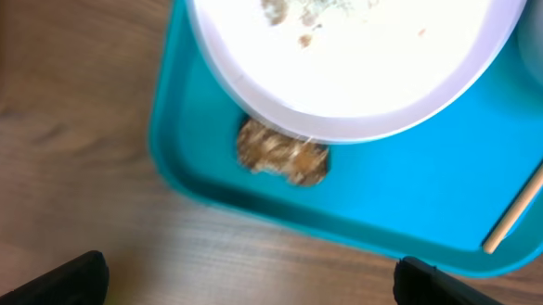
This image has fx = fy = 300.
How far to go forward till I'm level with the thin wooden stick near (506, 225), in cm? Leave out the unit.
11.4
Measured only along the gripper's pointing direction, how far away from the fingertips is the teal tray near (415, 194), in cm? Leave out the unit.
12.3
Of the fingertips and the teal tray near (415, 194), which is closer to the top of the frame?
the teal tray near (415, 194)
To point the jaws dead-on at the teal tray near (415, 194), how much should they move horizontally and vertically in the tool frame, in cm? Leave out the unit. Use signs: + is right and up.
[+12.3, -4.9]
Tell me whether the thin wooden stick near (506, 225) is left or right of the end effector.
right
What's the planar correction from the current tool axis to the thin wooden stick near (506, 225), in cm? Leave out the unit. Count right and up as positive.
[+19.6, -7.3]
